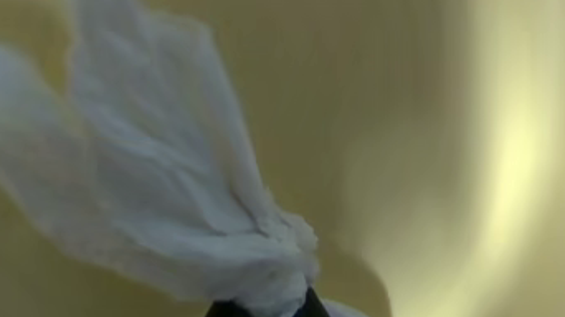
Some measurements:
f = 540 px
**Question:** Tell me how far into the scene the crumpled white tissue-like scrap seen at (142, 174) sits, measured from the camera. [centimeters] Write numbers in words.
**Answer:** Nine centimetres

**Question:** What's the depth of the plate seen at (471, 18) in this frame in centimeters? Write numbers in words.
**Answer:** Eleven centimetres

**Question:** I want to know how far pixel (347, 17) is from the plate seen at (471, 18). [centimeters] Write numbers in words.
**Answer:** Three centimetres

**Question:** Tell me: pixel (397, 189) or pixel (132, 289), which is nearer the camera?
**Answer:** Pixel (132, 289)

